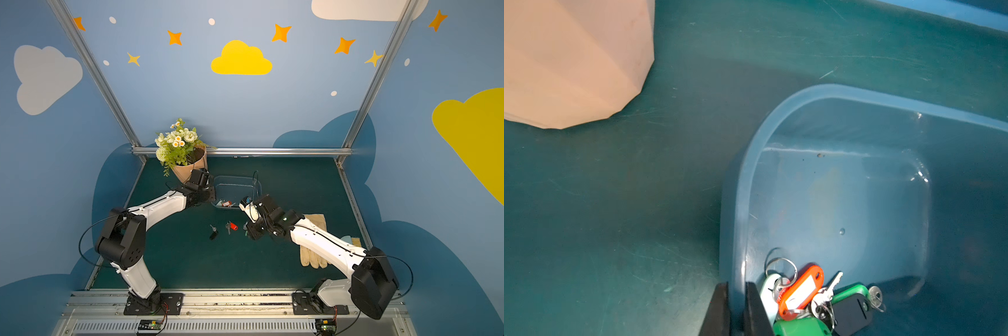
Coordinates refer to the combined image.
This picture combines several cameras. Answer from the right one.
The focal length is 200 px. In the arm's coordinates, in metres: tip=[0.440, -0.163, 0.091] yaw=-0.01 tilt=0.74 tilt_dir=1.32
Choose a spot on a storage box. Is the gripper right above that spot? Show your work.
Storage box: at (854, 92)
Spot straight below the gripper: (737, 280)
Offset right in the picture ≈ 0.065 m
Offset up in the picture ≈ 0.093 m
Picture right, in the arm's axes = (cos(yaw), sin(yaw)) = (cos(-0.01), sin(-0.01)) = (1.000, -0.010)
Picture up, in the arm's axes = (-sin(yaw), cos(yaw)) = (0.010, 1.000)
Move = offset right × picture right + offset up × picture up = 0.065 × (1.000, -0.010) + 0.093 × (0.010, 1.000) = (0.066, 0.092) m
Goal = tip + move = (0.440, -0.163) + (0.066, 0.092) = (0.506, -0.071) m
Length of the move = √(0.066² + 0.092²) = 0.113 m
Lined up (within 0.02 m)? 0.113 ≥ 0.02, so no
